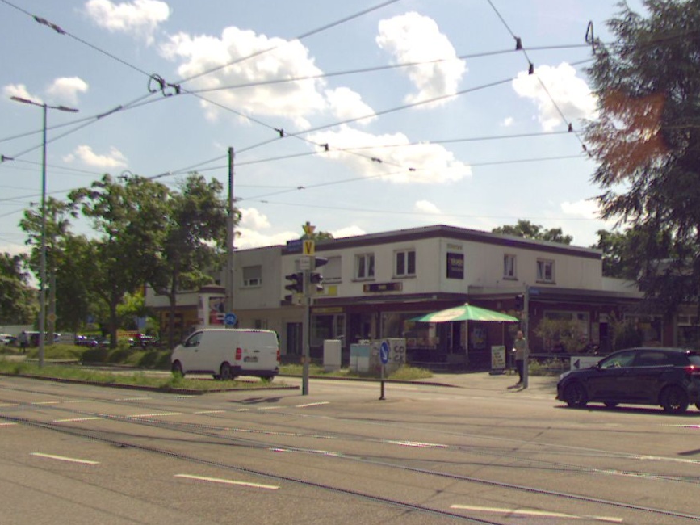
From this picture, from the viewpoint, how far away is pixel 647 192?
121 ft

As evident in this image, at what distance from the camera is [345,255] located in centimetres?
4563

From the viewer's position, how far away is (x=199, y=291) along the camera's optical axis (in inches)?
2102

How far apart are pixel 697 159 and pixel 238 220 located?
83.0 ft

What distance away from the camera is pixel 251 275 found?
53299 millimetres

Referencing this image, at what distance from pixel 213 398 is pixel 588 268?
103 feet

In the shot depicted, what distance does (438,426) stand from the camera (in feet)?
47.5

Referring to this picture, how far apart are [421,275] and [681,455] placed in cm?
3026

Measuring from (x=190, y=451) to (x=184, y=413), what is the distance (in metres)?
6.33

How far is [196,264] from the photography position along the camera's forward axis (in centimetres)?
4927

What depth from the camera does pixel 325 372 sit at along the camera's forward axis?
3684 centimetres

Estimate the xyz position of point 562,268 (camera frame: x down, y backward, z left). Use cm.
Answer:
(31, -4587, -1237)

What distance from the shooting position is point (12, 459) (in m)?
10.8

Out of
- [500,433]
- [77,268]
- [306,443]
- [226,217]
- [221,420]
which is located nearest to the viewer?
[306,443]

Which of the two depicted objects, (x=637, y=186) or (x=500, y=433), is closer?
(x=500, y=433)

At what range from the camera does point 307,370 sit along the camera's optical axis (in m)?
38.0

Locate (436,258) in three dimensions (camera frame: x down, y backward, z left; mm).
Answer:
(-210, -39804, -4310)

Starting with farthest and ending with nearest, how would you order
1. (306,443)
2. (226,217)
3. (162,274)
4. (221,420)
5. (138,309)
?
(138,309) > (162,274) > (226,217) > (221,420) > (306,443)

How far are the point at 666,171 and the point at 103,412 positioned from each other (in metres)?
27.6

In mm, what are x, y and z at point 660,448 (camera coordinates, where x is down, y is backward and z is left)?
(2662, -11226, -4573)

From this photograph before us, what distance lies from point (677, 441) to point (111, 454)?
832 centimetres

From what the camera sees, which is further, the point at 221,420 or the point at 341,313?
the point at 341,313
